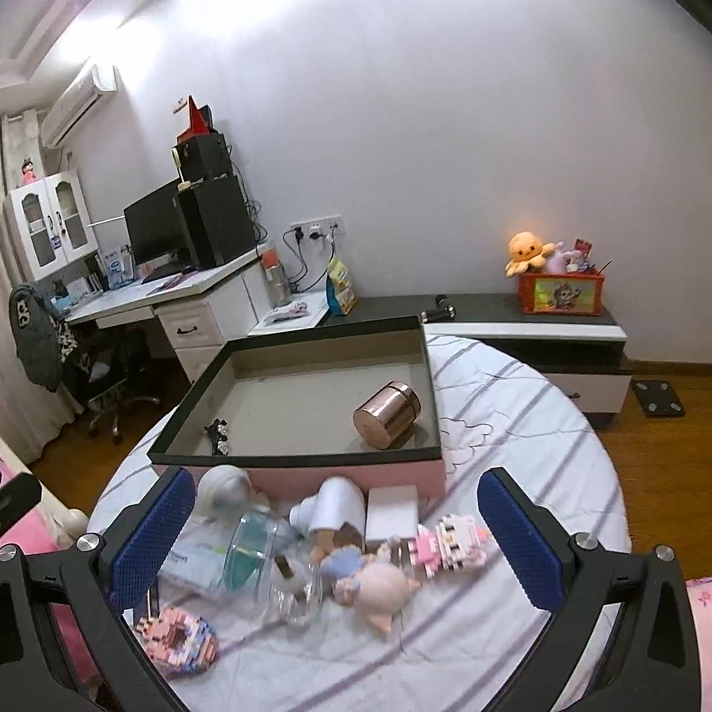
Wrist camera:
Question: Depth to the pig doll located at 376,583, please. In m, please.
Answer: 0.182 m

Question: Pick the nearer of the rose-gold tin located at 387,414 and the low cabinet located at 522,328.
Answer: The rose-gold tin

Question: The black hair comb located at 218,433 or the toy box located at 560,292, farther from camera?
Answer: The toy box

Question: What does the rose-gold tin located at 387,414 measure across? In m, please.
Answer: 0.047 m

